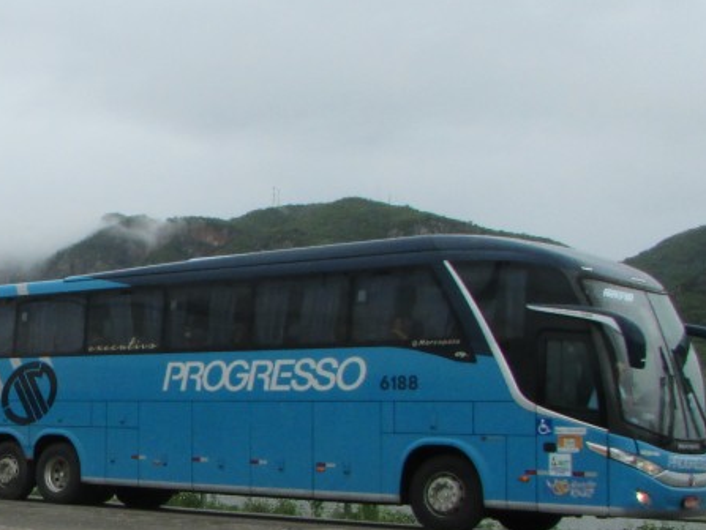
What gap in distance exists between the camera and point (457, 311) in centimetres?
1744

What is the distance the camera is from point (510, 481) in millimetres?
16907

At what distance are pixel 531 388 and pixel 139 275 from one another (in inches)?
296

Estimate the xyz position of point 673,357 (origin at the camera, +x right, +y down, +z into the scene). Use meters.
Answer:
(3.89, 1.12, 17.11)

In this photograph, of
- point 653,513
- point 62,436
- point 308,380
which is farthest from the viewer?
point 62,436

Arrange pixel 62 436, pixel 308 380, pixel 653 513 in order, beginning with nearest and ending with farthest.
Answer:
pixel 653 513, pixel 308 380, pixel 62 436

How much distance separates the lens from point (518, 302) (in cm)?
1703

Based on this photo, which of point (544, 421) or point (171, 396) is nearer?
point (544, 421)

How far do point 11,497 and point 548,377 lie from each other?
35.0ft

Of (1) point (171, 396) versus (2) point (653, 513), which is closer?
(2) point (653, 513)

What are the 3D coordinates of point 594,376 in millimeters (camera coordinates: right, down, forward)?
(2824, 1302, 16463)

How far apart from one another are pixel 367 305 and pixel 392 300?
0.44 m

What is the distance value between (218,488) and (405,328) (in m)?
4.36

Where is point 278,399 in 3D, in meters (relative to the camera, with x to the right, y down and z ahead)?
(-1.04, 1.89, 19.61)

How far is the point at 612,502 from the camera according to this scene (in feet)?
52.9

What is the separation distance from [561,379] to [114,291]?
8.23 metres

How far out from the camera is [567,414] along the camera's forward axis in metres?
16.6

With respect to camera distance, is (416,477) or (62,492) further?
(62,492)

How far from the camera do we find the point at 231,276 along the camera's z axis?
66.7 feet

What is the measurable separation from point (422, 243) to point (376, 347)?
152cm

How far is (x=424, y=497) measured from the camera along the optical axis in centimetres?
1777

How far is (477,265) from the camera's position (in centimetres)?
1743

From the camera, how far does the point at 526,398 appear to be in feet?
55.5
